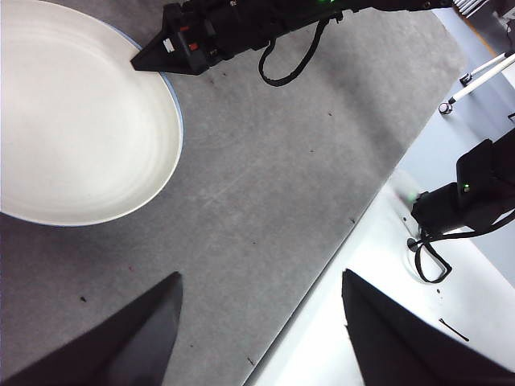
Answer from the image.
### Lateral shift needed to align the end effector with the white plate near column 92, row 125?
left by 150 millimeters

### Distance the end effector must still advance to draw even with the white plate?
214 millimeters

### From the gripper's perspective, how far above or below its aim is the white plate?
up by 15 millimeters

